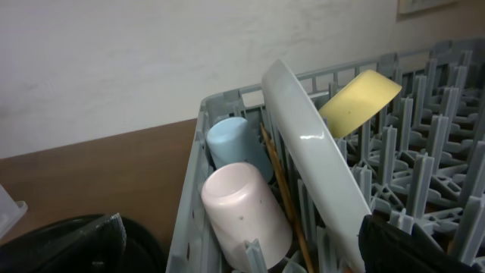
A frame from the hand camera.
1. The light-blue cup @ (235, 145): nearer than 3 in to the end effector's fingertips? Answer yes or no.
no
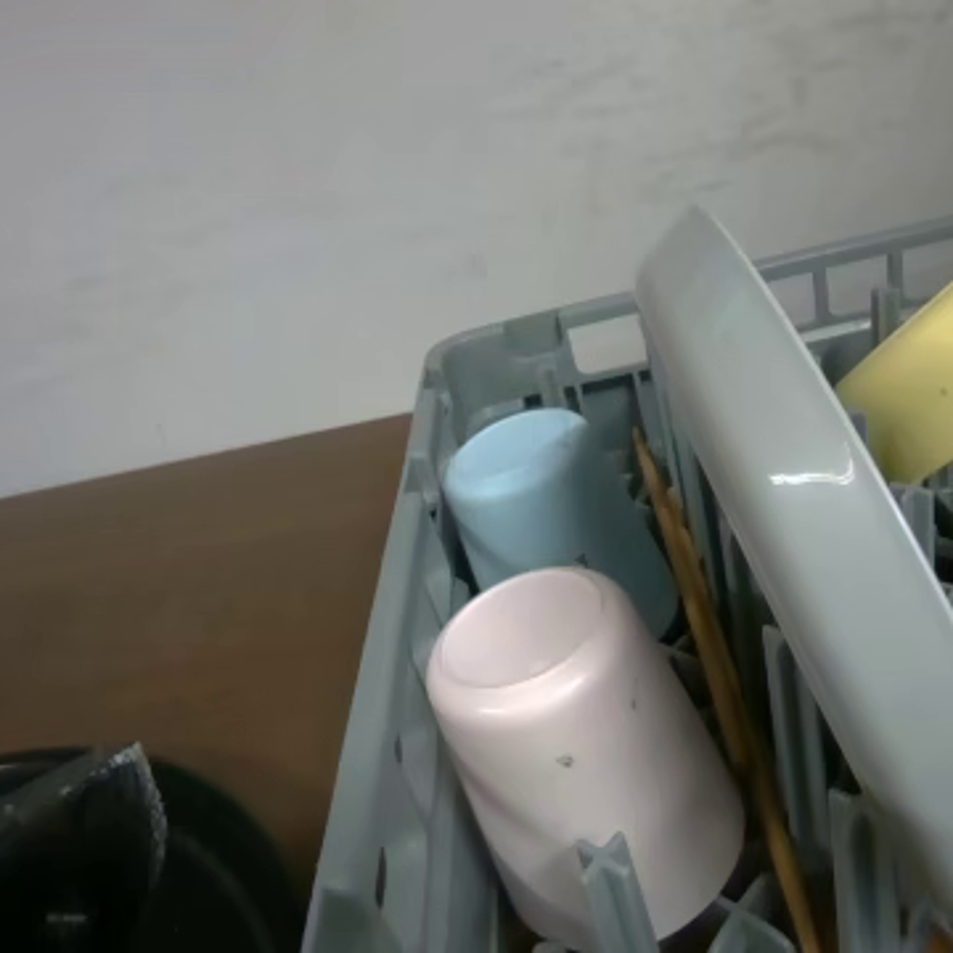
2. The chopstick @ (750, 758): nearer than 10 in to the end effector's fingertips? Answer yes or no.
yes
